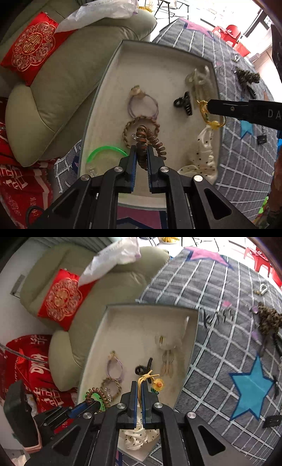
Find out if the sofa at column 74, row 79 is farther than 0.2 metres from the camera
True or false?
True
Which is more close to camera, the shallow tray at column 158, row 58 or the point at column 143, row 212?
The point at column 143, row 212 is nearer.
How far away does the point at column 114, row 88 sit from the point where this was shot, in meters?
The camera is 0.18 metres from the point at column 114, row 88.
